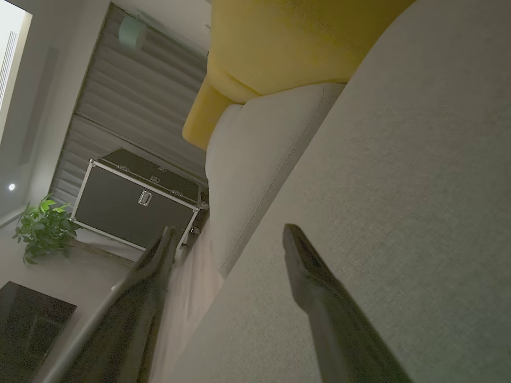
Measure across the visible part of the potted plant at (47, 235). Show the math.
Real span: about 63.9 cm
Edges: (33, 206), (56, 253)
Span in pixels = sqrt((56 - 33)^2 + (253 - 206)^2) = 52 px
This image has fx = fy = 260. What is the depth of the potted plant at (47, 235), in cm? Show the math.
Distance from the camera = focal length * real span / span in pixels = 260 * 63.9 / 52 = 319.5 cm
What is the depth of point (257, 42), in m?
0.68
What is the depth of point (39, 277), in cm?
288.8
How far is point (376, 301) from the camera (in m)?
0.18
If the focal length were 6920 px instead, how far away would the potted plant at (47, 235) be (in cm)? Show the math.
Distance from the camera = focal length * real span / span in pixels = 6920 * 63.9 / 52 = 8503.6 cm
